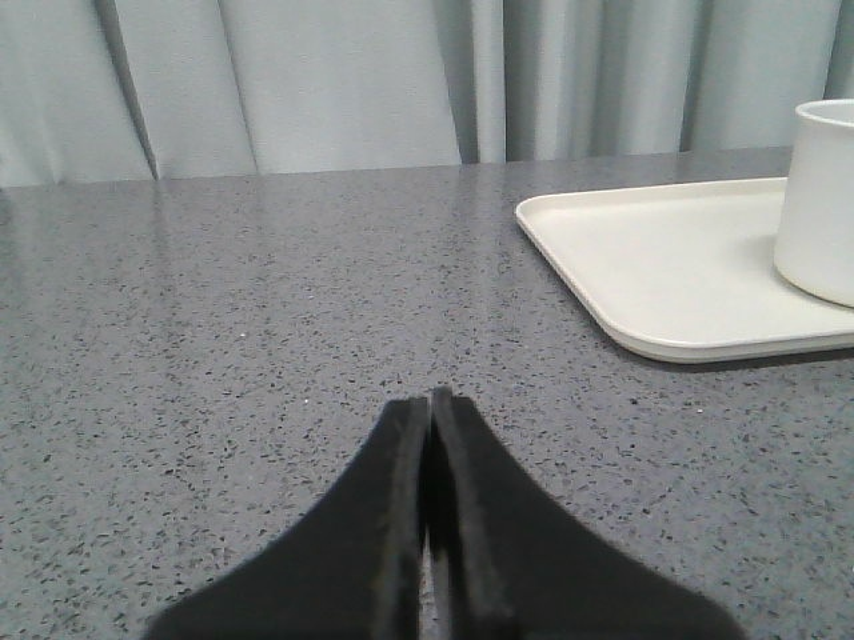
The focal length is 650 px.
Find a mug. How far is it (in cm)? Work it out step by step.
Location: (819, 200)
Edge pixels: (813, 102), (813, 295)
Span in pixels = 295 − 102 = 193 px
Actual span ≈ 9.9 cm
Distance from the camera = focal length × actual span ÷ span in pixels = 650 × 9.9 ÷ 193 = 33.3 cm
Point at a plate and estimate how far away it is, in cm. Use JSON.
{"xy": [654, 260], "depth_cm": 38.4}
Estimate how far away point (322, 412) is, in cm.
25.9
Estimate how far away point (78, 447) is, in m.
0.24
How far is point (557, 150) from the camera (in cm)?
62.5
